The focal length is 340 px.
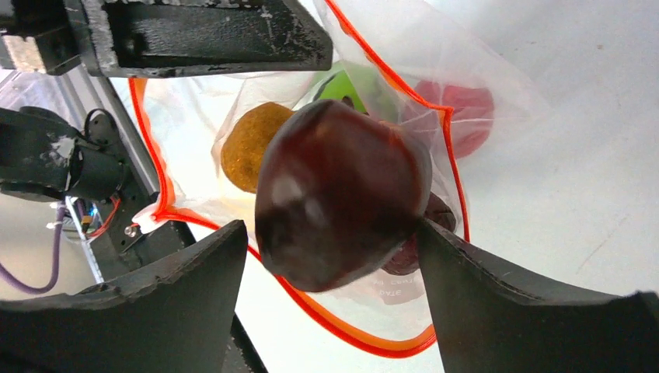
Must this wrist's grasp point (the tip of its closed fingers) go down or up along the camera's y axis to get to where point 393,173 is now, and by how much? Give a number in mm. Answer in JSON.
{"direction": "up", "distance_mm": 22}

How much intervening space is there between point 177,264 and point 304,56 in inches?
3.59

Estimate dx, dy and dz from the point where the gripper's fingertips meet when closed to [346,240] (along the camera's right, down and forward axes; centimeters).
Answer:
(0.6, 0.2, -2.8)

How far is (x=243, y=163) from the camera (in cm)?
18.2

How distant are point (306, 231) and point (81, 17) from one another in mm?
96

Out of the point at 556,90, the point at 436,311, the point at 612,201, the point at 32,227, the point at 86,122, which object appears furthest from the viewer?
the point at 32,227

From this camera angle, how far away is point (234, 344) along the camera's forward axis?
0.358m

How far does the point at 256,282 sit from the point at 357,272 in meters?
0.265

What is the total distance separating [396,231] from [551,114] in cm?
27.4

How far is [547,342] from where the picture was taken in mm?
60

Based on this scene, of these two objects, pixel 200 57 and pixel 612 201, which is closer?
pixel 200 57

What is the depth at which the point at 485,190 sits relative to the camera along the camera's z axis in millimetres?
317

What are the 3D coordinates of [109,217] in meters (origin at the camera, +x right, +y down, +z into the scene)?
(-0.285, 0.038, 0.425)

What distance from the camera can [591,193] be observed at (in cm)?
29.2

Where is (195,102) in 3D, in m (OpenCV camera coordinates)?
(-0.179, -0.112, 0.436)

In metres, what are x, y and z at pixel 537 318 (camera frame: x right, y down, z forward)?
(0.038, 0.024, 0.062)

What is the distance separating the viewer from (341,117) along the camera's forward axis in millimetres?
125

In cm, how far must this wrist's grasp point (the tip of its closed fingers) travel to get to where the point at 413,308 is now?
20.6

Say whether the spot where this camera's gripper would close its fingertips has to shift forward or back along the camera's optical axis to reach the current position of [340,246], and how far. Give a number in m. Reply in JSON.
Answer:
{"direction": "back", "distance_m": 0.028}

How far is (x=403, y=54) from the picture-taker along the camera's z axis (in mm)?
369

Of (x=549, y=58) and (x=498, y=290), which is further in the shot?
(x=549, y=58)

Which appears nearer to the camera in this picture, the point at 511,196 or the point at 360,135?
the point at 360,135

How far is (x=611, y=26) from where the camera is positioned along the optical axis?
315 millimetres

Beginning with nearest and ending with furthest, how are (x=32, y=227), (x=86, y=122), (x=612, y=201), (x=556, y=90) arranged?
(x=612, y=201)
(x=556, y=90)
(x=86, y=122)
(x=32, y=227)

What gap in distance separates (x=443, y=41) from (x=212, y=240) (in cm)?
34.1

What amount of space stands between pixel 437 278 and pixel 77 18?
5.62 inches

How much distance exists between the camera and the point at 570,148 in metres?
0.304
